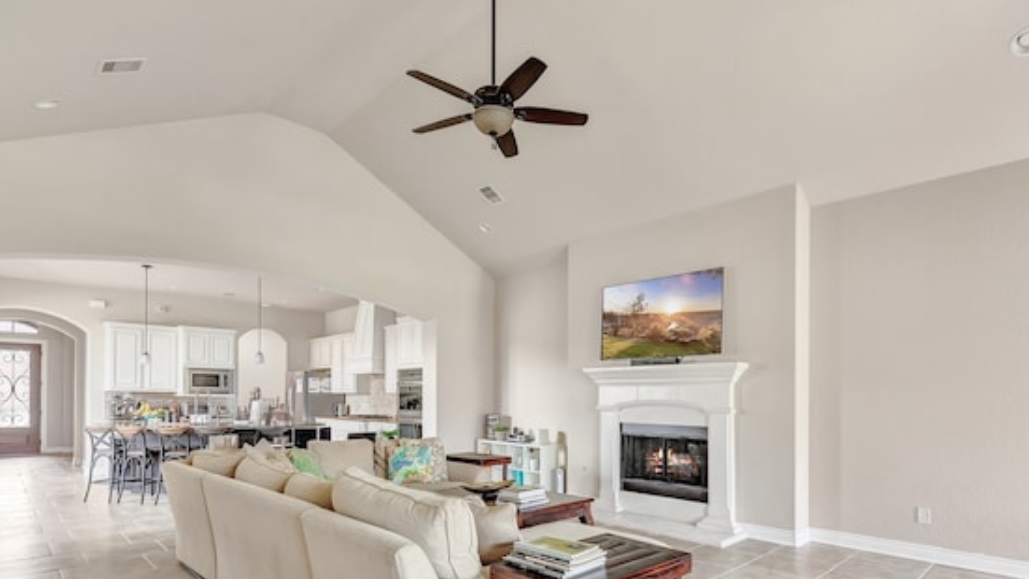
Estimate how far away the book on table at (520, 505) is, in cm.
407.0
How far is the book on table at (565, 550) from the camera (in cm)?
212.5
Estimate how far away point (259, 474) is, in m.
3.414
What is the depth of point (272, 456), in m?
3.958
